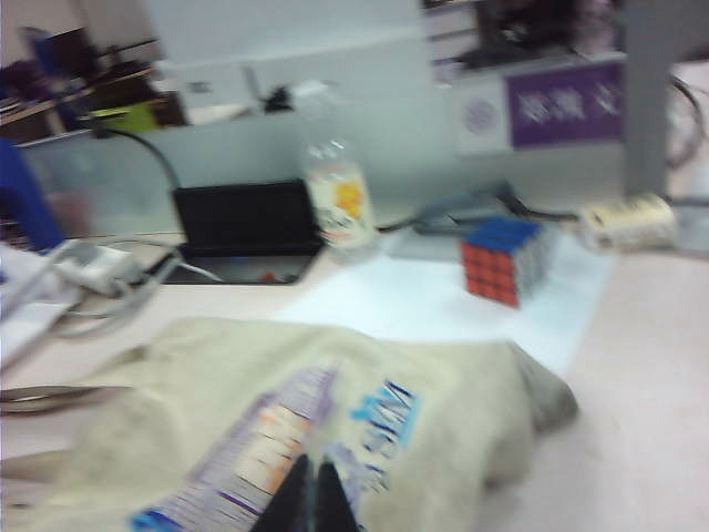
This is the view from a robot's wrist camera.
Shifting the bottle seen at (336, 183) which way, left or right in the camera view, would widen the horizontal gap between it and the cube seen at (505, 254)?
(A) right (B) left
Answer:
(B) left
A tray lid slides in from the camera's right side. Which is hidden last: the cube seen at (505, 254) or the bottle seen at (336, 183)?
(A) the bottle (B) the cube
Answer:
(A) the bottle
